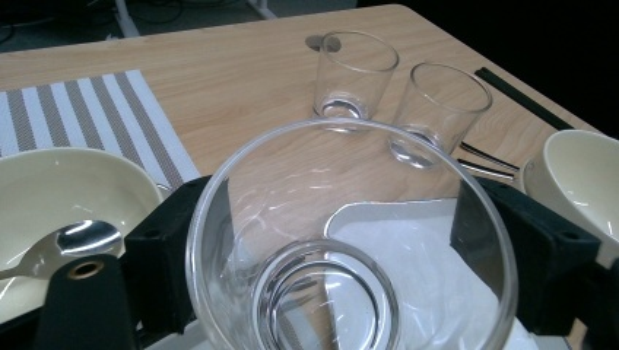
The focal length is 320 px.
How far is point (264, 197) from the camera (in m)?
0.112
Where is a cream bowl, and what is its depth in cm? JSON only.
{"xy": [64, 191], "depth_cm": 19.6}
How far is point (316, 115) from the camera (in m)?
0.339
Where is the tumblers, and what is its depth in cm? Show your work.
Location: (358, 75)
Edge pixels: (317, 75), (391, 75)
Apparent span = 391 − 317 = 74 px
True span ≈ 6.8 cm
Distance from the camera = focal length × true span ÷ apparent span = 320 × 6.8 ÷ 74 = 29.4 cm
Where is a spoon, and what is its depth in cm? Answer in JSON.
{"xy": [79, 241], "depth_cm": 19.6}
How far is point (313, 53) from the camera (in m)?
0.435
